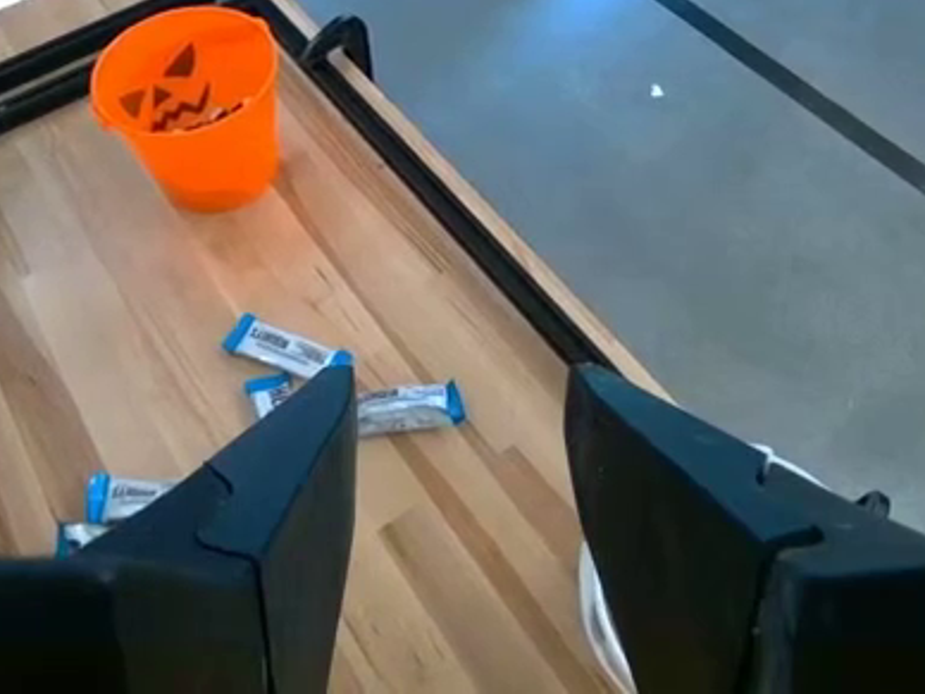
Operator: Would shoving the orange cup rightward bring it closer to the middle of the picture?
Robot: yes
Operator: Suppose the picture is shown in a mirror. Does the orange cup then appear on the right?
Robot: yes
